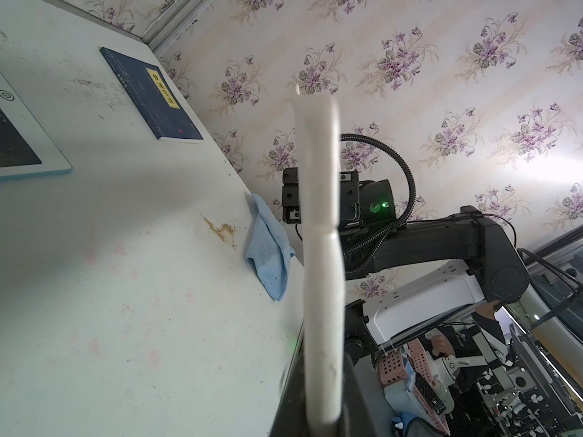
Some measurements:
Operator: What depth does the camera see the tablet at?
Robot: 297 mm
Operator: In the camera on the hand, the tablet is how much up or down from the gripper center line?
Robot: up by 10 mm
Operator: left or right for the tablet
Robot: left
